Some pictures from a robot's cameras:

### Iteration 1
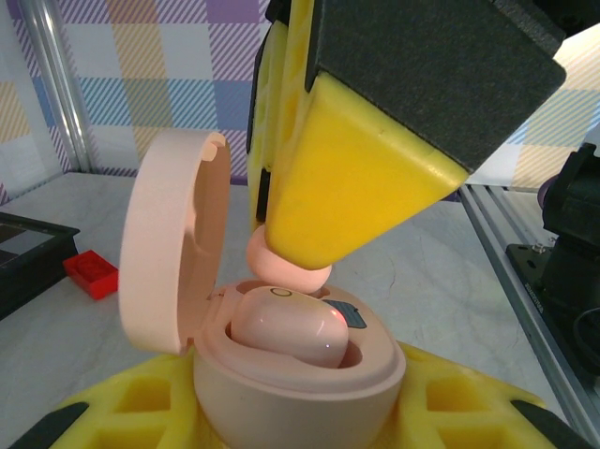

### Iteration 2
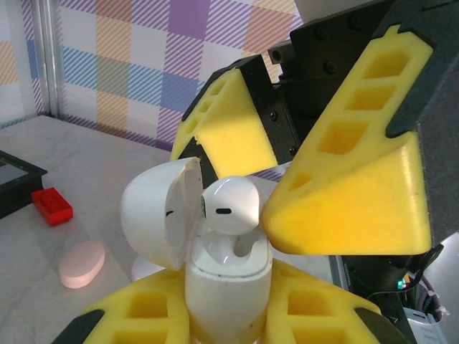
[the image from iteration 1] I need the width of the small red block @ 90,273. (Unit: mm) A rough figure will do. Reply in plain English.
About 37 mm, judging by the image.

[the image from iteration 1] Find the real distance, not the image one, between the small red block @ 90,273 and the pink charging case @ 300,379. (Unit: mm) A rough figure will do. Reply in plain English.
About 390 mm.

